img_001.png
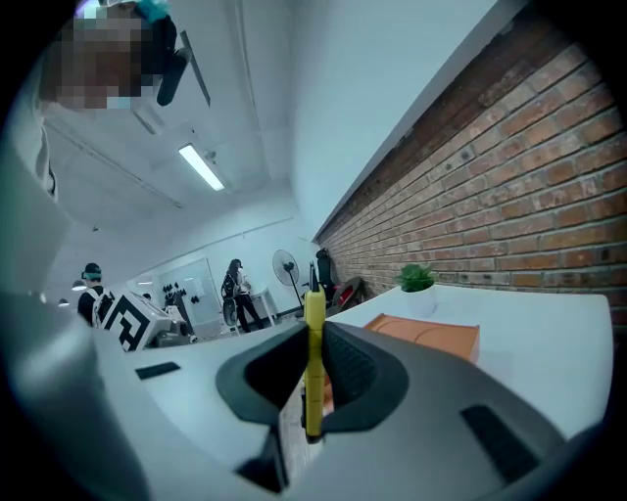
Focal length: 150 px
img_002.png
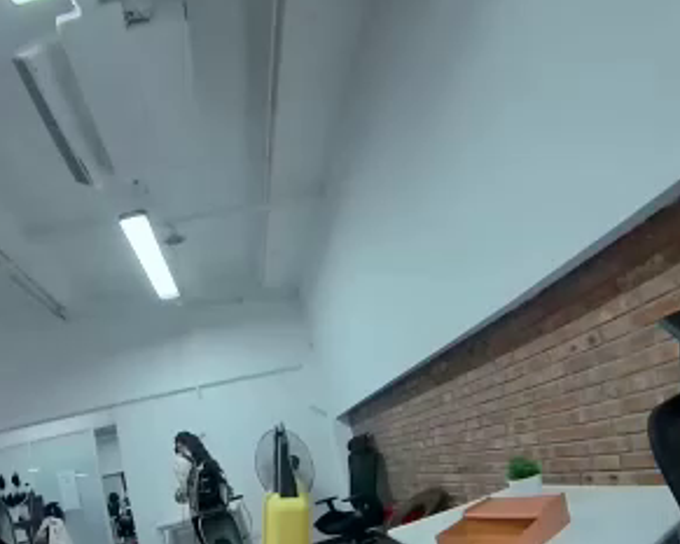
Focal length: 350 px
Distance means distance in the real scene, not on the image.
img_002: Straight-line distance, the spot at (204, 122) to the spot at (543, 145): 2.10 m.
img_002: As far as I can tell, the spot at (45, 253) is 2.82 m from the camera.
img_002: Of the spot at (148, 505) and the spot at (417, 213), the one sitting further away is the spot at (148, 505).
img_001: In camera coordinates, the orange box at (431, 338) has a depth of 0.21 m.
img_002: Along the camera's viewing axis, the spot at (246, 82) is 2.27 m out.
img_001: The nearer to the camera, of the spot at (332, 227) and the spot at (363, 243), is the spot at (363, 243).
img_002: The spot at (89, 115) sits 1.63 m from the camera.
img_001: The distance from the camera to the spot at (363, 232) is 1.29 m.
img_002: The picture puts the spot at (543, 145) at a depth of 1.13 m.
